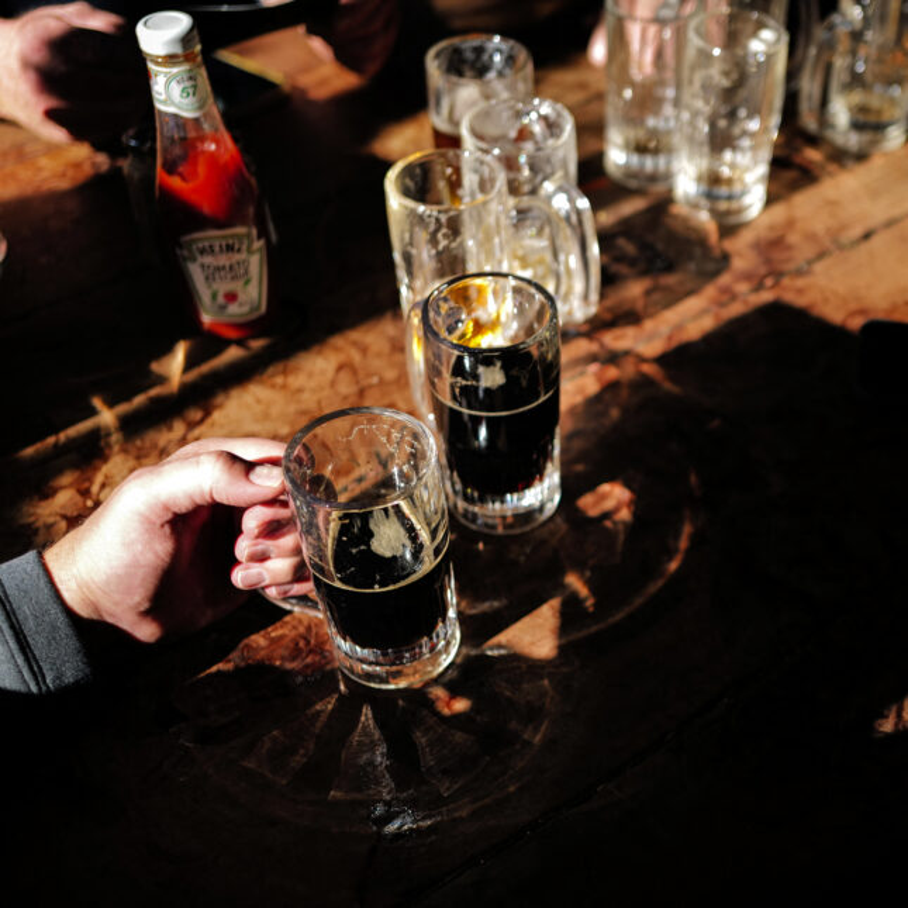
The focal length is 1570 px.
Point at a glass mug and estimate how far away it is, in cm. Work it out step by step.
Position in the image: (376, 542)
Edges: (348, 410), (404, 686)
Size in pixels = √((404 - 348)² + (686 - 410)²) = 282 px
Actual size ≈ 13.4 cm
Distance from the camera = focal length · actual size / size in pixels = 1570 · 13.4 / 282 = 74.6 cm
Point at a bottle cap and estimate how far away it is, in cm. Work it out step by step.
Position in the image: (166, 33)
Edges: (135, 34), (197, 33)
Size in pixels = √((197 - 135)² + (34 - 33)²) = 62 px
Actual size ≈ 3.2 cm
Distance from the camera = focal length · actual size / size in pixels = 1570 · 3.2 / 62 = 81.0 cm
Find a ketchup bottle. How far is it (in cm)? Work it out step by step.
Position in the image: (203, 186)
Edges: (161, 14), (242, 335)
Size in pixels = √((242 - 161)² + (335 - 14)²) = 331 px
Actual size ≈ 18.9 cm
Distance from the camera = focal length · actual size / size in pixels = 1570 · 18.9 / 331 = 89.6 cm
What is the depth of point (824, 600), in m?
0.79
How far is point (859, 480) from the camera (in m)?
0.84
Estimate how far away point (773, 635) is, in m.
0.77
